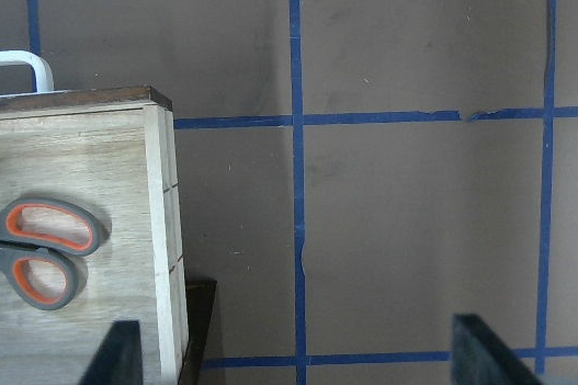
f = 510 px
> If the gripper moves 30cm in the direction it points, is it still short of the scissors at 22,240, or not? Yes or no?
No.
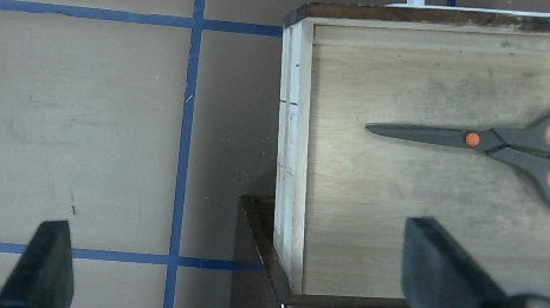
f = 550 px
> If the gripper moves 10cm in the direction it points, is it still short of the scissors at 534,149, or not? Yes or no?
Yes.
